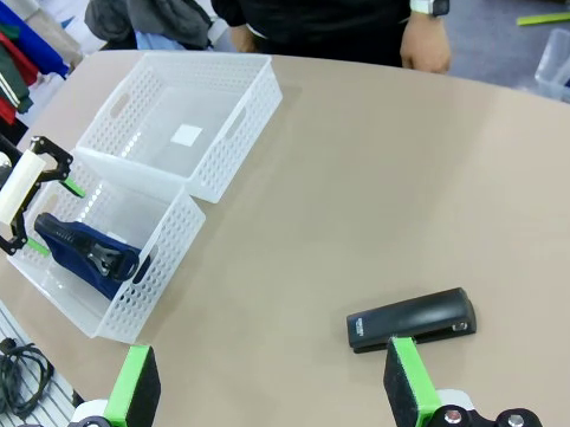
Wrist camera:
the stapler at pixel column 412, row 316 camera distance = 35.6 centimeters
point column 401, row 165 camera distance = 48.6 centimeters
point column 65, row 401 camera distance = 66.3 centimeters
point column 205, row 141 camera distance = 63.1 centimeters
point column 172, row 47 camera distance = 204.4 centimeters
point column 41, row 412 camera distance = 67.0 centimeters
